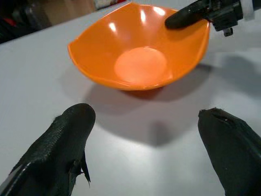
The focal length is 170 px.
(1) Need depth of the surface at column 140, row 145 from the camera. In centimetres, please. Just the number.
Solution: 21.0
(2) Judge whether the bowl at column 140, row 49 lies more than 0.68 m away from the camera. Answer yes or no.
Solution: No
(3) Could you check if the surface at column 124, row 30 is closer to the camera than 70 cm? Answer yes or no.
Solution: Yes
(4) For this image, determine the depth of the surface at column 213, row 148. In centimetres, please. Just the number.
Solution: 8.6
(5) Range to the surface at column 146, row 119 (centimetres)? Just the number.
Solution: 23.6
